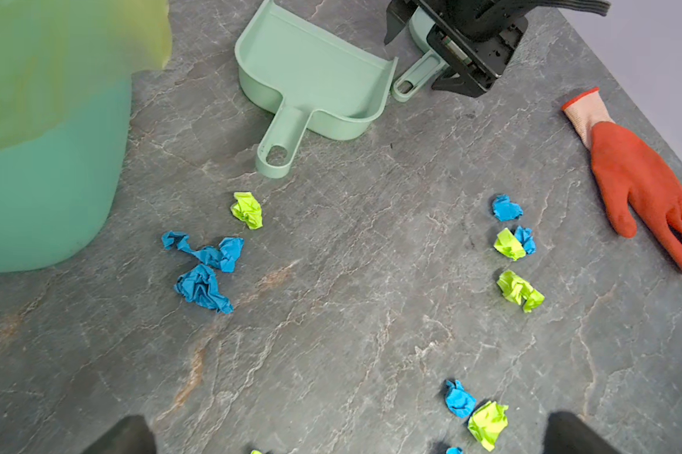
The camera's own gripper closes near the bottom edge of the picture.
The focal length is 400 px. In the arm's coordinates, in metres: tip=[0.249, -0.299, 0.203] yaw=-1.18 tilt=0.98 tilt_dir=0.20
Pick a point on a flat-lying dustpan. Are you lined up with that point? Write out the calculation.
Flat-lying dustpan: pixel (310, 77)
Where the gripper would land if lowered vertically: (253, 441)
Error right in the picture ≈ 0.026 m
Error up in the picture ≈ 0.291 m
Picture right, in the arm's axes = (cos(yaw), sin(yaw)) = (cos(-1.18), sin(-1.18)) = (0.381, -0.925)
Picture up, in the arm's axes = (-sin(yaw), cos(yaw)) = (0.925, 0.381)
Move = error right × picture right + error up × picture up = 0.026 × (0.381, -0.925) + 0.291 × (0.925, 0.381) = (0.279, 0.087) m
Goal = tip + move = (0.249, -0.299) + (0.279, 0.087) = (0.528, -0.212) m
Length of the move = √(0.279² + 0.087²) = 0.292 m
Lined up (within 0.02 m)? 0.292 ≥ 0.02, so no
